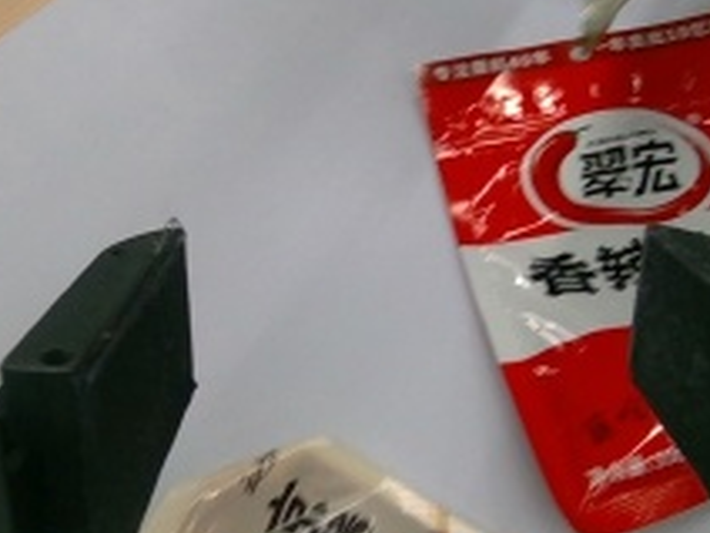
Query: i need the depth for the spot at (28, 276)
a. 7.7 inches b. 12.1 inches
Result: b
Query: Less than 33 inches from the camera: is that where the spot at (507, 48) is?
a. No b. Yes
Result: b
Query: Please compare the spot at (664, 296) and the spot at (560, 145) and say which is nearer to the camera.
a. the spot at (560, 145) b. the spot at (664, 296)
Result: b
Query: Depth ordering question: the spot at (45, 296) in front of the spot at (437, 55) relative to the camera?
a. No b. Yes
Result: b
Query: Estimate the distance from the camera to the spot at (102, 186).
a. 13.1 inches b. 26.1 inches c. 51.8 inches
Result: a
